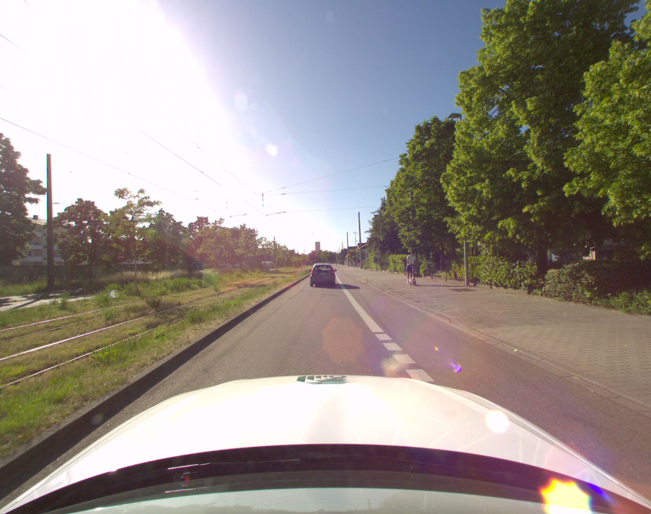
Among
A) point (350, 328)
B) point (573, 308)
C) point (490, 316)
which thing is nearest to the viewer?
point (350, 328)

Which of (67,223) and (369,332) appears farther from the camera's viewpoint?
(67,223)

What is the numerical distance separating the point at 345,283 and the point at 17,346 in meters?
17.3

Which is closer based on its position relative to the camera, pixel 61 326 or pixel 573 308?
pixel 573 308

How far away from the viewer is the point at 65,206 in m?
33.9

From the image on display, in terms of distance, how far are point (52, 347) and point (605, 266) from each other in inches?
534

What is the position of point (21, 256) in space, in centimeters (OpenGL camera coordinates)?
(-2494, 2, -2422)

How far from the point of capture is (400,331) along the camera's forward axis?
21.2ft

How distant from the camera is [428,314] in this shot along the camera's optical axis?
8711 millimetres

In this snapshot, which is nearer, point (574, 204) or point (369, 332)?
point (369, 332)

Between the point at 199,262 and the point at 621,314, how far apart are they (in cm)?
6254

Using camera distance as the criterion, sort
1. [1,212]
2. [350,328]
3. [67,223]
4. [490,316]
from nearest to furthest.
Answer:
[350,328] < [490,316] < [1,212] < [67,223]

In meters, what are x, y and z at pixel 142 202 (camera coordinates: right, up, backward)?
(-10.62, 3.12, -17.35)

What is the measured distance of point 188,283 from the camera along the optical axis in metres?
21.4

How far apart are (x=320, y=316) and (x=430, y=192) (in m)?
17.2

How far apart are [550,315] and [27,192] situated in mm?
32380

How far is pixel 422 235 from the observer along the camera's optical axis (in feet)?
62.7

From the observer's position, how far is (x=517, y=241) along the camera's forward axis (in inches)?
459

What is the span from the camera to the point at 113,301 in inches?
559

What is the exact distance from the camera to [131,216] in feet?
56.5

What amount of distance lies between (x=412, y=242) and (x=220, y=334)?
662 inches

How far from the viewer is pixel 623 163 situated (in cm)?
631

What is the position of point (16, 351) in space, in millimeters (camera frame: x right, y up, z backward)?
(-6236, -1883, -5921)
